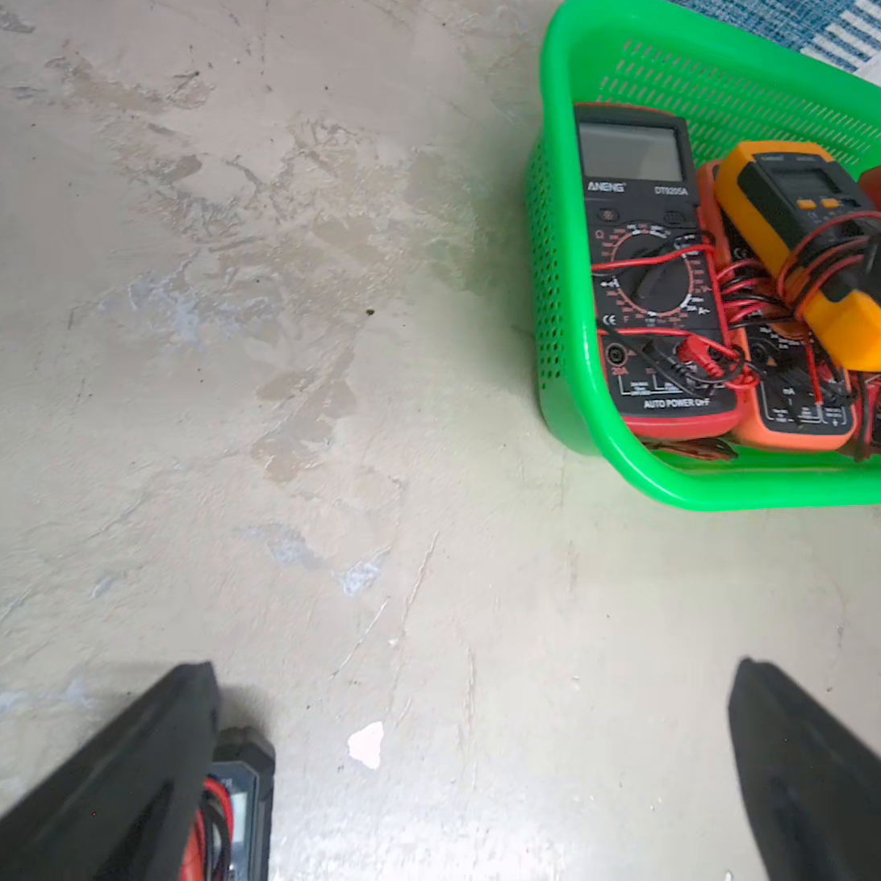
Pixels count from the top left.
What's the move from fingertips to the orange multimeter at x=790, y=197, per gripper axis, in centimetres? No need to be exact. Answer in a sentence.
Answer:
I'd say 17 cm to the right, 4 cm up and 23 cm forward.
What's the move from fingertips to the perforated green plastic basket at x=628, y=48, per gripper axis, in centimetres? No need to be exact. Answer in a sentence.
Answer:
I'd say 9 cm to the right, 11 cm up and 30 cm forward.
